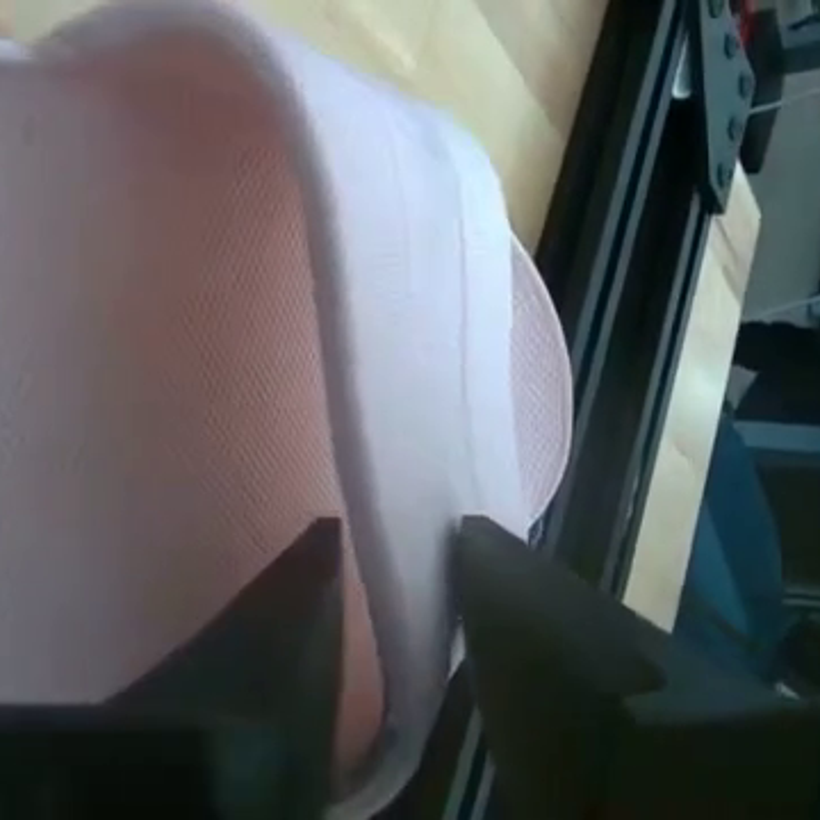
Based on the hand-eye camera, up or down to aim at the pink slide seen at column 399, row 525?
Up
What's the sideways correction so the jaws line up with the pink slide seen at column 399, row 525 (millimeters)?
Left: 3 mm
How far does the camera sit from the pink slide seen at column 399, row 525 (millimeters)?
91 mm
